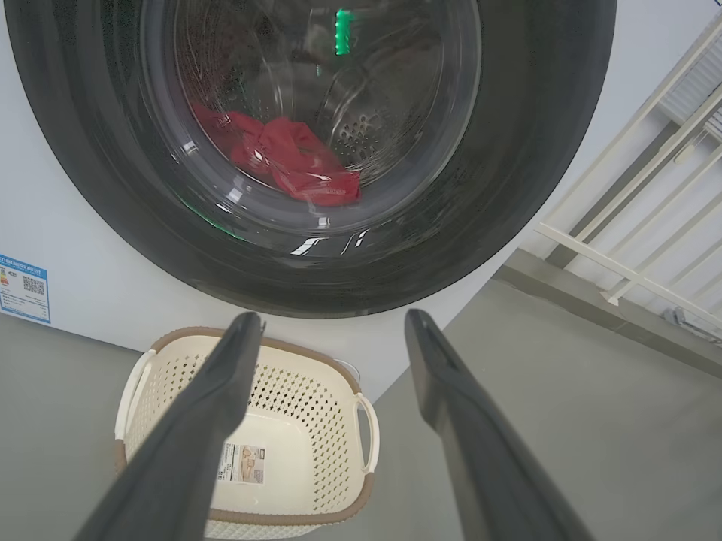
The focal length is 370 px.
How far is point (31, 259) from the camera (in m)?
0.451
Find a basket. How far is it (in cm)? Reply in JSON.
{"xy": [292, 485], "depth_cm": 53.6}
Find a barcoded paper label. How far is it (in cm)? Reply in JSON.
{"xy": [243, 457], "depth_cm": 53.8}
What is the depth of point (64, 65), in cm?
29.4
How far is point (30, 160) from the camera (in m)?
0.372
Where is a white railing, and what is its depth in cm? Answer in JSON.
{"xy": [711, 254], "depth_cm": 147.4}
